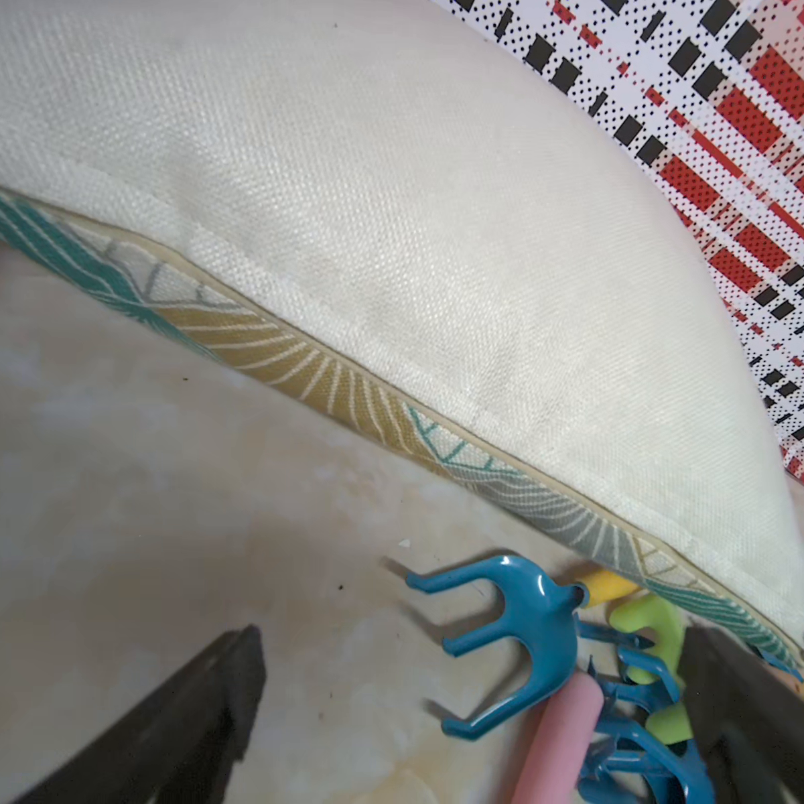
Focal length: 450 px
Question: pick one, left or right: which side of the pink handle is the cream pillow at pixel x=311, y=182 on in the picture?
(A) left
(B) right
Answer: A

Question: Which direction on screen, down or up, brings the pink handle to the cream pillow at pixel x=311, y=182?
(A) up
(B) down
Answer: A

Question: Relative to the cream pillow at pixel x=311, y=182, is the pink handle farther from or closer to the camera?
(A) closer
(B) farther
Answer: B

